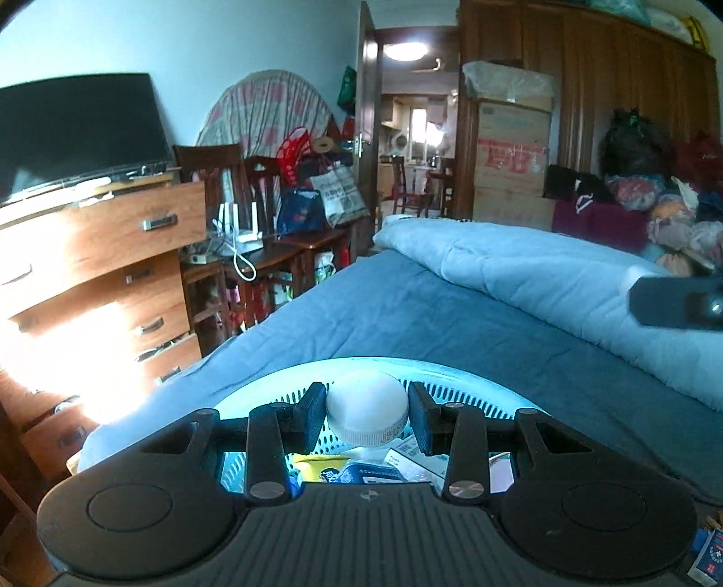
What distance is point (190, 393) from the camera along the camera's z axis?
0.472 meters

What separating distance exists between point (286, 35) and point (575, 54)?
186.6 centimetres

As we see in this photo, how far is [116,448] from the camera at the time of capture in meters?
0.339

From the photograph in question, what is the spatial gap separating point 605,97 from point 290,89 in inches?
80.06

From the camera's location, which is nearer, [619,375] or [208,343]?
[619,375]

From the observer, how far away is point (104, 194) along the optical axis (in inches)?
29.56

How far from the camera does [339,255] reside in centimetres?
210.0

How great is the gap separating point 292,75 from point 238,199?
0.994 metres

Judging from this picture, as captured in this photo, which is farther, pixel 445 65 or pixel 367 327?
pixel 445 65

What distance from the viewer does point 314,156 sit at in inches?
79.36

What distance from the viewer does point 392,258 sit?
46.05 inches

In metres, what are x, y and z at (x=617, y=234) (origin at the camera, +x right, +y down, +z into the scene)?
(1.253, -0.384, 1.361)

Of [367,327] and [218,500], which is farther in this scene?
[367,327]

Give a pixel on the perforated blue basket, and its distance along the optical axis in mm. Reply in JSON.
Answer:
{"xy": [452, 389], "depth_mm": 382}

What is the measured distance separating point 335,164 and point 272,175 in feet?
1.462

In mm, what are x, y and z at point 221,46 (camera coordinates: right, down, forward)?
(-796, -1409, 1268)

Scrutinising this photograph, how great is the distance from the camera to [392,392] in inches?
5.31

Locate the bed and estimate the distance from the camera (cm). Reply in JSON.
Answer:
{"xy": [407, 307], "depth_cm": 81.9}

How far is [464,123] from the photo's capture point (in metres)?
1.767
